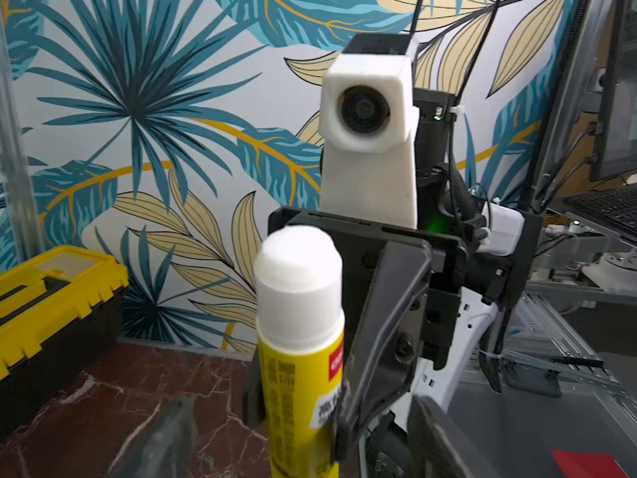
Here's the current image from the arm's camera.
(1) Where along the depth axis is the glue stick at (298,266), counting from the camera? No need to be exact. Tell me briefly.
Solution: 85 mm or so.
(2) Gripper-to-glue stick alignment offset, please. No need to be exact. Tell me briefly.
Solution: 0 mm left and 38 mm up.
